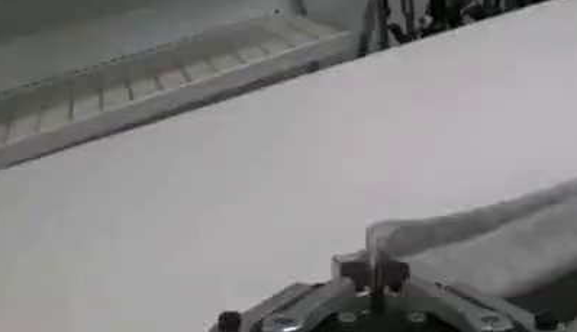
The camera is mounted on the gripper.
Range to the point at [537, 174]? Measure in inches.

13.7

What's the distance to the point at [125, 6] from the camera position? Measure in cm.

121.9

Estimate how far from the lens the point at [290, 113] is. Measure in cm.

56.3

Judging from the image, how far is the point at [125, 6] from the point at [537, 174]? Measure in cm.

112.5

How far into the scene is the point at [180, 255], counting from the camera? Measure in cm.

37.5

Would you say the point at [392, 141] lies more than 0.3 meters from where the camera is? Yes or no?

Yes

